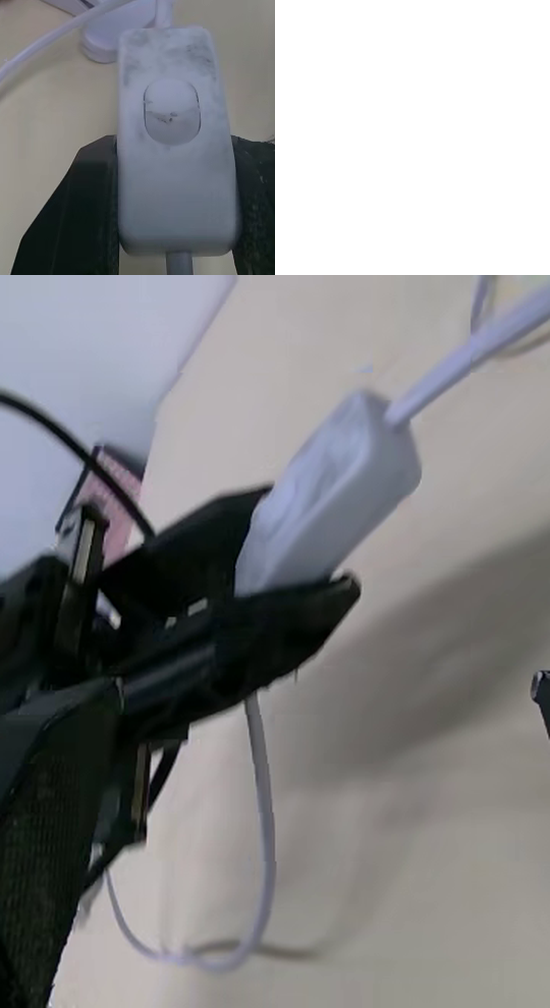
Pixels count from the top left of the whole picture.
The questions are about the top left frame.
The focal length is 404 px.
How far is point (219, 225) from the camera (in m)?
0.073
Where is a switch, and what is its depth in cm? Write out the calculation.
Pixel: (172, 136)
Endpoints: (144, 112), (200, 112)
Size in the image = 200 − 144 = 56 px
Physical size ≈ 1.1 cm
Depth = focal length × physical size / size in the image = 404 × 1.1 / 56 = 7.9 cm
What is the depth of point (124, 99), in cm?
8.4
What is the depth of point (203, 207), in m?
0.074
